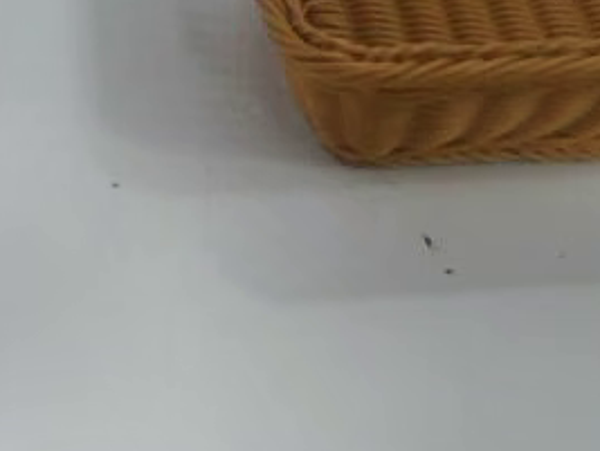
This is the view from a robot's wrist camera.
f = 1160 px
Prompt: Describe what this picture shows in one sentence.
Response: The corner of a brown woven basket sits on a pale, smooth surface with soft shadows and a few small dark specks.

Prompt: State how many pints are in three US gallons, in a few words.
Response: 24 US pints

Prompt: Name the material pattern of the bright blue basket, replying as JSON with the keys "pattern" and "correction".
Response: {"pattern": "woven, wicker-like", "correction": "The basket is brown, not bright blue."}

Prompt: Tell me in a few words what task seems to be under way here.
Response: Unclear; possibly something involving a basket

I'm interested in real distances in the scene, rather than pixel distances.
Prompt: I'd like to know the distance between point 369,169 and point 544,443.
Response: about 4.4 inches

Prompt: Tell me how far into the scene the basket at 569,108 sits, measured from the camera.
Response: about 14.4 inches

